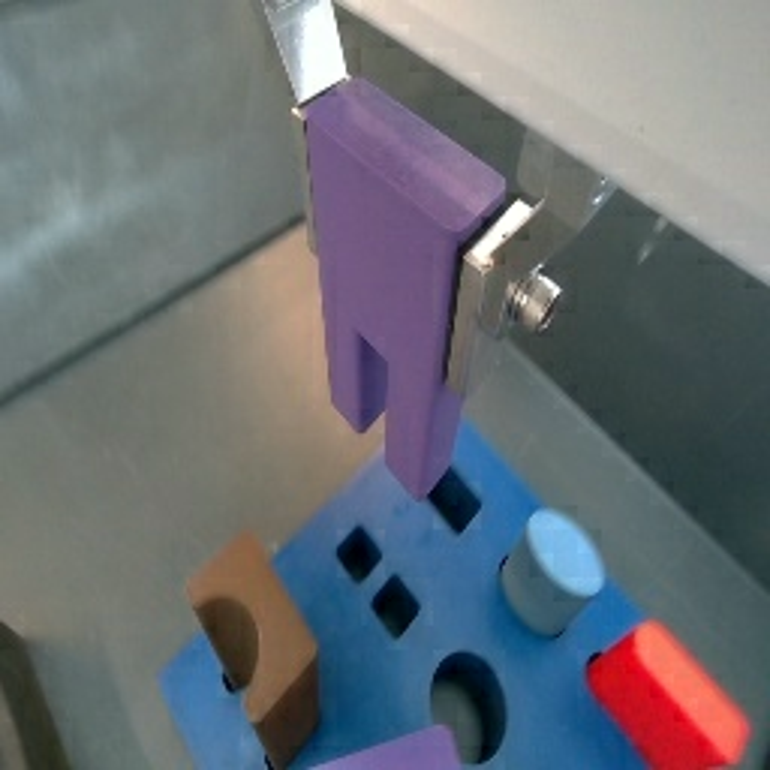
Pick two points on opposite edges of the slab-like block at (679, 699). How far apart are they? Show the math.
Real size ≈ 5.1 cm
Edges: (630, 739), (708, 677)
Apparent size = sqrt((708 - 630)^2 + (739 - 677)^2) = 100 px
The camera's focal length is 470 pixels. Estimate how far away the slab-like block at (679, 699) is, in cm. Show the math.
Depth = focal length * real size / apparent size = 470 * 5.1 / 100 = 24.0 cm
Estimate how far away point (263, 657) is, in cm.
16.5
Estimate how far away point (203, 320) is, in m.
0.43
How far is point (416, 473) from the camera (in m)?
0.17
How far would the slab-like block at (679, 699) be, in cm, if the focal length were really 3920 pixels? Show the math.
Depth = focal length * real size / apparent size = 3920 * 5.1 / 100 = 199.9 cm
